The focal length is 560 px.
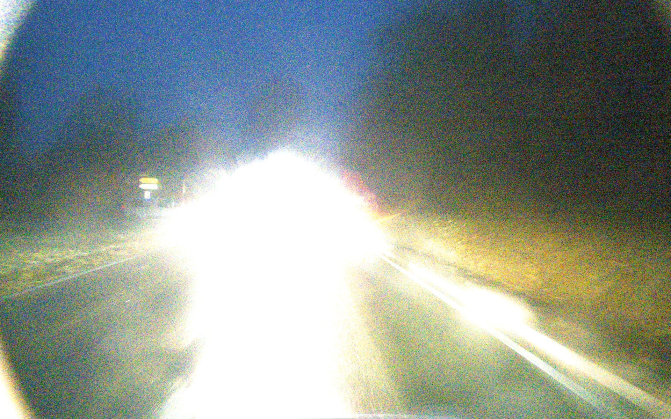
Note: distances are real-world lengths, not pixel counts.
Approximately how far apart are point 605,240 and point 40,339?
362 inches

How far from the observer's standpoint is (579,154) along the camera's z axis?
687 inches

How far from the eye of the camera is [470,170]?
25.5 m

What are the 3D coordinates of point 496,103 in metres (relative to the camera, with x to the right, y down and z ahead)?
(6.78, -4.26, 24.57)

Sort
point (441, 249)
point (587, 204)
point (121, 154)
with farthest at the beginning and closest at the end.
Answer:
point (121, 154), point (441, 249), point (587, 204)

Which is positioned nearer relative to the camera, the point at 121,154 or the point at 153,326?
the point at 153,326

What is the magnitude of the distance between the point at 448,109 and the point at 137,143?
1733 cm

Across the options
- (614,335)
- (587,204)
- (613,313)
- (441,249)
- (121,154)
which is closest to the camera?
(614,335)

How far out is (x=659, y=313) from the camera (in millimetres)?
7029

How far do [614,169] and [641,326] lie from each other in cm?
700

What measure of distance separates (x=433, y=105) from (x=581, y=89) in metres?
14.6

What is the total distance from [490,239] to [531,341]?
28.7 feet

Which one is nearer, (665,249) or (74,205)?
(665,249)

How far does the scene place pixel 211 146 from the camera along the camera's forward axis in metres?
77.9

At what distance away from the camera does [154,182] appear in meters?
32.0

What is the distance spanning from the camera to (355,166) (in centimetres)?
7659

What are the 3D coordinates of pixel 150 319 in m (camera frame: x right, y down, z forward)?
(-2.52, 1.43, 7.46)

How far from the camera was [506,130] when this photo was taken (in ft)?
76.7

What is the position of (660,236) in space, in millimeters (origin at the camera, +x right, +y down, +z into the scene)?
(5155, 464, 9102)

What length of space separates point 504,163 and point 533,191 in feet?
11.6

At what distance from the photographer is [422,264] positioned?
46.6ft

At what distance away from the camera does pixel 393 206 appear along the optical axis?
4705 centimetres

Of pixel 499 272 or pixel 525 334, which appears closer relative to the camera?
pixel 525 334
